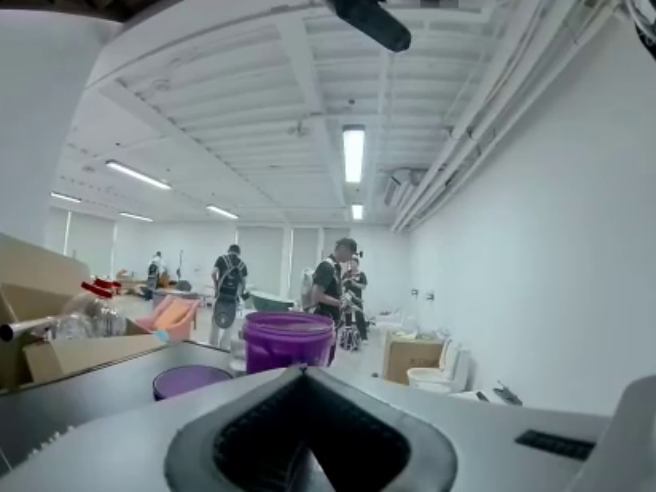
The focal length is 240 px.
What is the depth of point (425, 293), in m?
3.872
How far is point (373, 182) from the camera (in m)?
3.506
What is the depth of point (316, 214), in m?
4.764
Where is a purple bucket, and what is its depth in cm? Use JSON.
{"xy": [288, 339], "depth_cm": 34.0}
